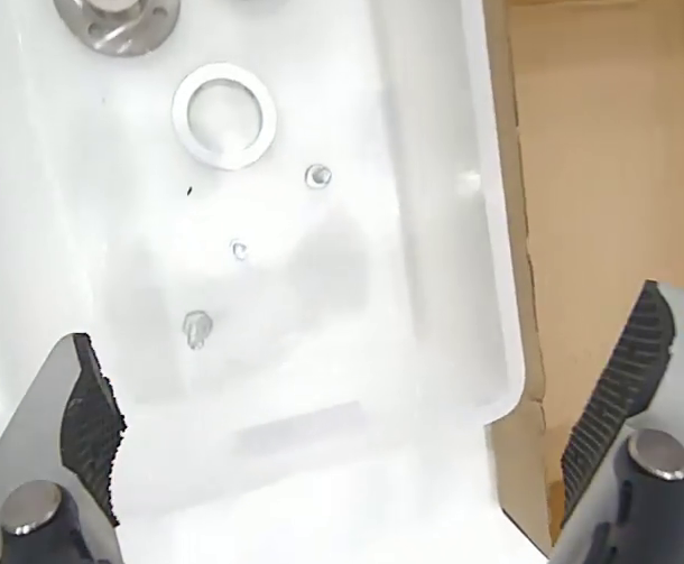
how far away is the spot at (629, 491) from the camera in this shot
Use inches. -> 2.9 inches
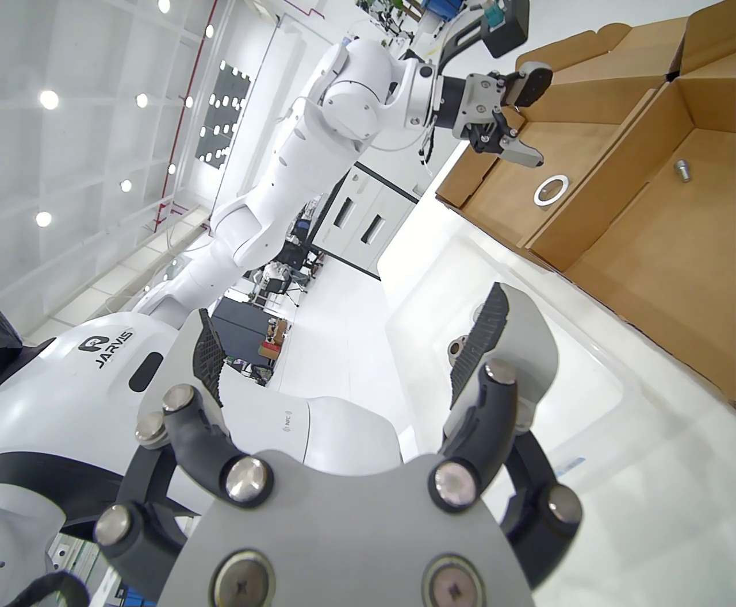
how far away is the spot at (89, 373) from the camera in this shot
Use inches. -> 13.1 inches
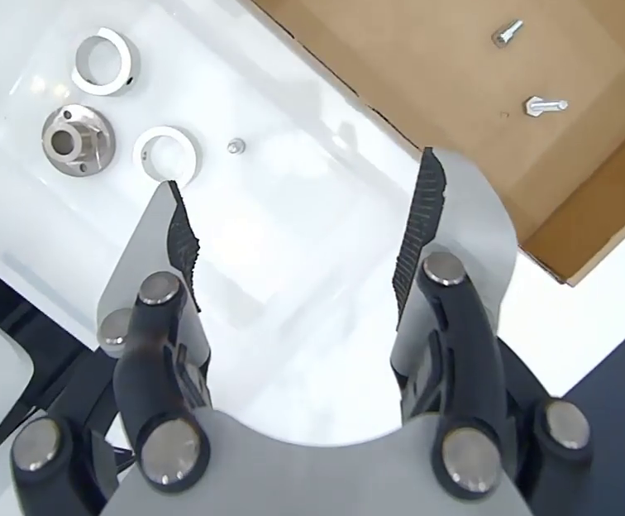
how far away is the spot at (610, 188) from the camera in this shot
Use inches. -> 10.7 inches
